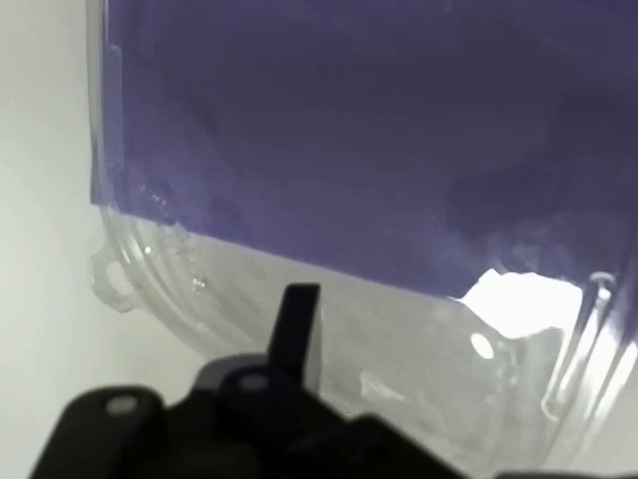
Is the surface at (479, 477) more distant from the camera than 9 centimetres? Answer: Yes
depth from camera for the surface at (283, 40)
(in centimetres) Tell me briefly. Answer: The surface at (283, 40) sits 23.0 centimetres from the camera.
Check whether the surface at (376, 319) lies at a greater depth than the surface at (11, 19). Answer: No
